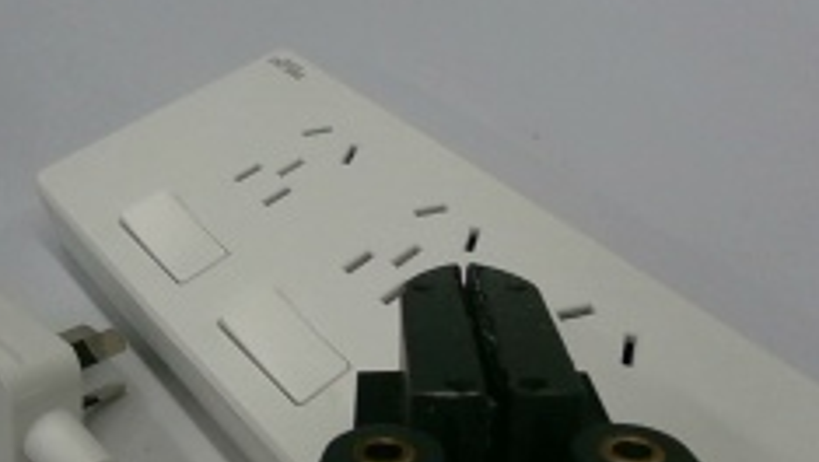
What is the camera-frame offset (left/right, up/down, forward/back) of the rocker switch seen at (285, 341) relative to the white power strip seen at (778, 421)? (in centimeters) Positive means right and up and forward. (-9, 1, 2)
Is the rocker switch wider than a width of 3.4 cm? No
